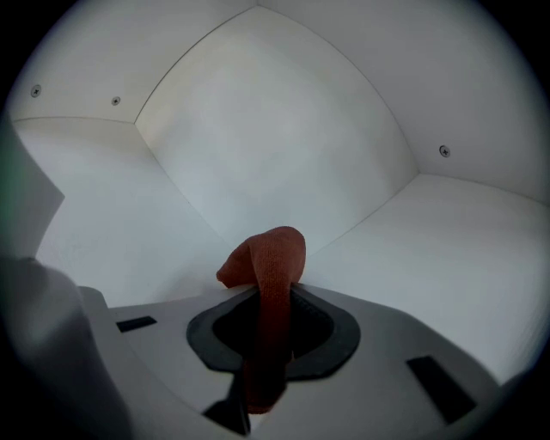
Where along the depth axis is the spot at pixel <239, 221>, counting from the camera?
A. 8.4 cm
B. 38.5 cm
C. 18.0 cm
C. 18.0 cm
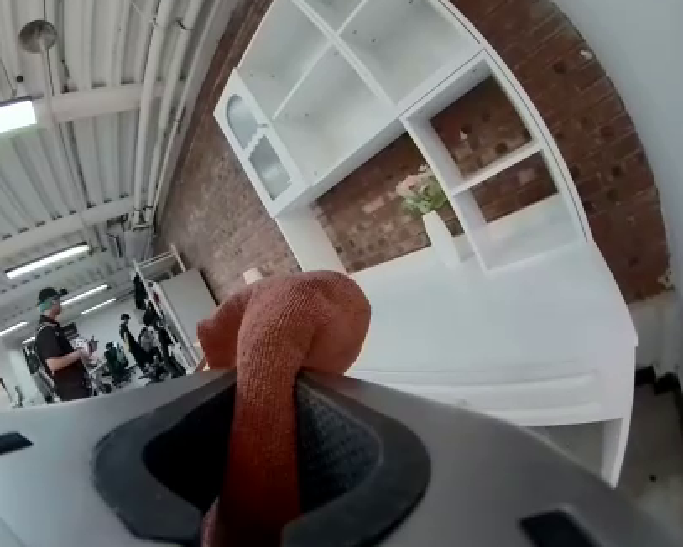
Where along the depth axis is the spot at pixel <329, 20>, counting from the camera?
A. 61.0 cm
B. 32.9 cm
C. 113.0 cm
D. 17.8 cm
A. 61.0 cm
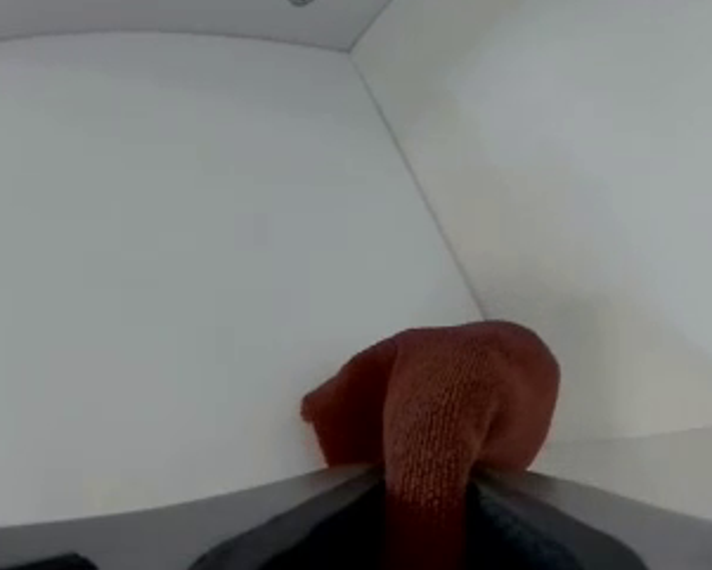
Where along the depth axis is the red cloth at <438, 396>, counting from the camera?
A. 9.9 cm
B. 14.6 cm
A. 9.9 cm
